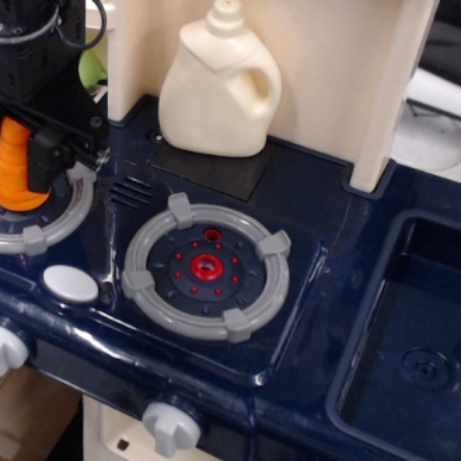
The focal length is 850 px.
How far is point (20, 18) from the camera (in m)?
0.333
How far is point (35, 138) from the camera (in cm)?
38.9
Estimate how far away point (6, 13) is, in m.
0.334
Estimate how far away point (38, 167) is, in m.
0.403
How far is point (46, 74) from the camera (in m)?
0.379
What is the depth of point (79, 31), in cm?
38.3
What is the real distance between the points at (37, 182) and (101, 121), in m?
0.062
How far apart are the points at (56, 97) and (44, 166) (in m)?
0.036
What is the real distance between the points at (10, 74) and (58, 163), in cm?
5.3
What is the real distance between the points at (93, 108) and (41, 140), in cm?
2.9
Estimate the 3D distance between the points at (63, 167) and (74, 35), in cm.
7.8
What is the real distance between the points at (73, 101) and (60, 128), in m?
0.014
